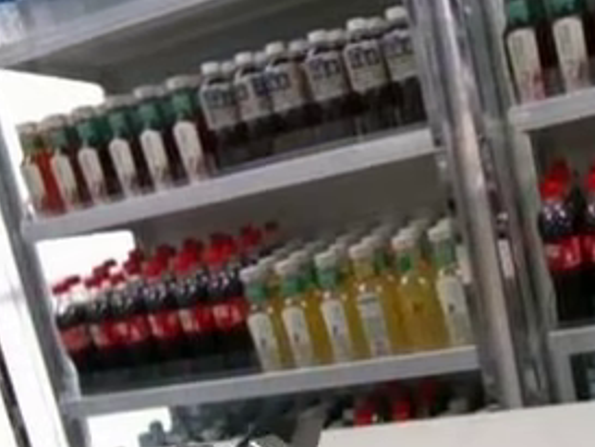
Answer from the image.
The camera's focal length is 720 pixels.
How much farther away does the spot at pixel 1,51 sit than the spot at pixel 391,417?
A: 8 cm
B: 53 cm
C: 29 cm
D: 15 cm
C: 29 cm
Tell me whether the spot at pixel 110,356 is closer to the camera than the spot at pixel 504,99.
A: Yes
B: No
B: No
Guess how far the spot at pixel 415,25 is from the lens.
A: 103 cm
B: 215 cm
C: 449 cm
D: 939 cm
A: 103 cm
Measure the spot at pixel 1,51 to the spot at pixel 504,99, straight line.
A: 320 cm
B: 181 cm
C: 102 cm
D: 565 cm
C: 102 cm
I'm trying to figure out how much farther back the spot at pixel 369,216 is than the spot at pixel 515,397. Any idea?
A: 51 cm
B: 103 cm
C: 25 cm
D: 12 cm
A: 51 cm
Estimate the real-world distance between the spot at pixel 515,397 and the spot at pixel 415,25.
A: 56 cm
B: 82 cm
A: 56 cm
